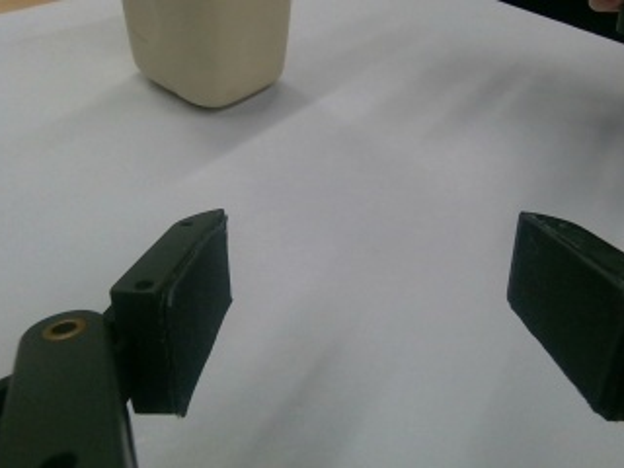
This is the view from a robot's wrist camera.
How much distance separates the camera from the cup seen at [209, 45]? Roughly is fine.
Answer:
24 cm.
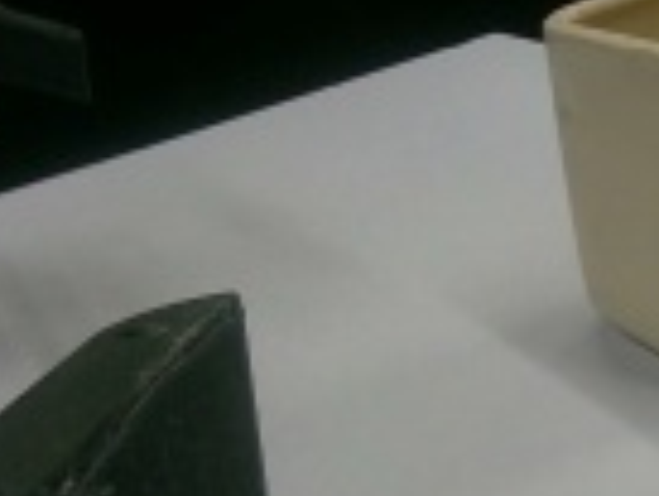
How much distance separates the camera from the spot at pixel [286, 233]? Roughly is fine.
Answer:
51 cm.
